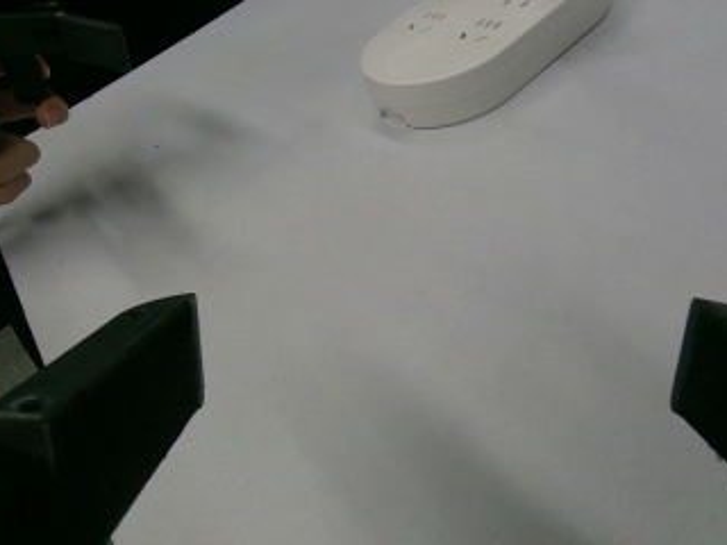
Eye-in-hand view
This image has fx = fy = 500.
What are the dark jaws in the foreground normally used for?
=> They are used for gripping and picking up objects.
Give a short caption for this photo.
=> Power strip on a white table, seen between gripper jaws
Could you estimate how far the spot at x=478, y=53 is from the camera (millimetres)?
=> 260 millimetres.
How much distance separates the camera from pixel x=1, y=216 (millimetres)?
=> 408 millimetres.
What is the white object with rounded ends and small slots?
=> It is a power strip with several sockets.
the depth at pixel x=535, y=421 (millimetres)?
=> 160 millimetres.
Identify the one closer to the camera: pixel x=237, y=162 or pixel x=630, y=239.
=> Pixel x=630, y=239.
